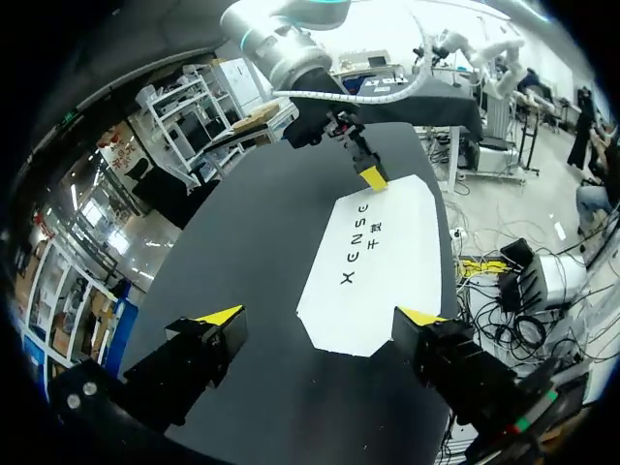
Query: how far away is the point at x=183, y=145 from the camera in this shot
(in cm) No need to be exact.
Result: 222 cm.
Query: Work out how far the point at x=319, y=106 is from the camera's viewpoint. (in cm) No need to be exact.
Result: 22 cm.
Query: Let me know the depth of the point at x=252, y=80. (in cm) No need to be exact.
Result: 310 cm.
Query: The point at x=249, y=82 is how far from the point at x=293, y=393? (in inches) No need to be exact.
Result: 180 in.
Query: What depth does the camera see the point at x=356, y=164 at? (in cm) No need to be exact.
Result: 24 cm.
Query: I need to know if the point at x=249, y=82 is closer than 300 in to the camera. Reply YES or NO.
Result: YES.
